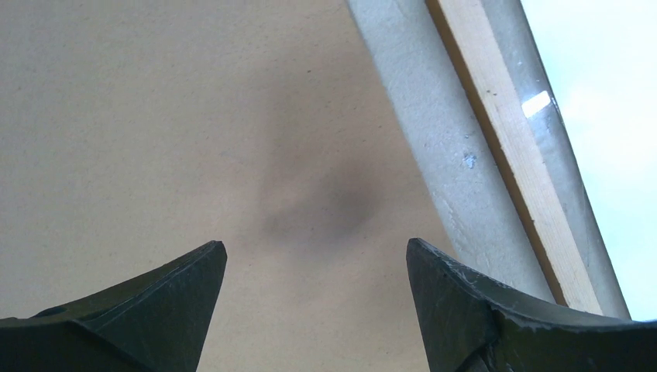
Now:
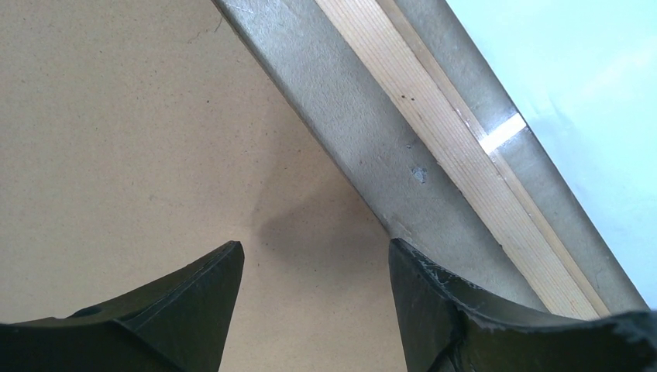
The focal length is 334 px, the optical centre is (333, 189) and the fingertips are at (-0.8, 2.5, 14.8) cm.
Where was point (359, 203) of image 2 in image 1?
[418, 179]
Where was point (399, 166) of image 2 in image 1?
[455, 151]
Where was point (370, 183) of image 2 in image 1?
[429, 163]
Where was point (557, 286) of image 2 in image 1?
[567, 257]
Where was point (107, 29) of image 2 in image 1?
out of view
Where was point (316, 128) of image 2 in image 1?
[395, 110]
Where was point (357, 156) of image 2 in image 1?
[423, 138]
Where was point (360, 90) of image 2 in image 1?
[439, 84]
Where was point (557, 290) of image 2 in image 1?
[566, 261]
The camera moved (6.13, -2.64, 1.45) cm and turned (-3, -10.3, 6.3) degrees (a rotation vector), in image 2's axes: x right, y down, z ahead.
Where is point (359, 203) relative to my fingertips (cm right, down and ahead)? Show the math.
In image 1: (418, 179)
Lens distortion: small
Without the rotation = (418, 179) rotated by (3, 10.3, -6.3) degrees = (483, 147)
Parallax in x = 483 - 359 = 124 px
Pixels from centre = 483 - 333 = 150 px
Depth = (focal length × move right - pixels from centre × move ahead) / parallax = (334 × 6.13 - 150 × 1.45) / 124 = (2047.42 - 217.5) / 124 = 1829.92 / 124 = 14.8 cm
Right of the camera = (x - centre x) × depth / focal length = (359 - 333) × 14.8 / 334 = 1.2 cm
Down from the camera = (y - centre y) × depth / focal length = (203 - 189) × 14.8 / 334 = 0.6 cm
From the fingertips = (right, down, depth) - fingertips = (1.2, 0.6, 14.8) - (-0.8, 2.5, 14.8) = (2.0, -1.9, 0.0) cm
Between the fingers? maybe
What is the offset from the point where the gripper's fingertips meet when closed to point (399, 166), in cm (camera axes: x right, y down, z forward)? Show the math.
In image 1: (455, 151)
Lens distortion: small
Without the rotation = (455, 151) rotated by (3, 10.3, -6.3) degrees = (523, 111)
Parallax in x = 523 - 399 = 124 px
Pixels from centre = 523 - 333 = 190 px
Depth = (focal length × move right - pixels from centre × move ahead) / parallax = (334 × 6.13 - 190 × 1.45) / 124 = (2047.42 - 275.5) / 124 = 1771.92 / 124 = 14.3 cm
Right of the camera = (x - centre x) × depth / focal length = (399 - 333) × 14.3 / 334 = 2.8 cm
Down from the camera = (y - centre y) × depth / focal length = (166 - 189) × 14.3 / 334 = -1.0 cm
From the fingertips = (right, down, depth) - fingertips = (2.8, -1.0, 14.3) - (-0.8, 2.5, 14.8) = (3.6, -3.5, -0.5) cm
Between the fingers? no
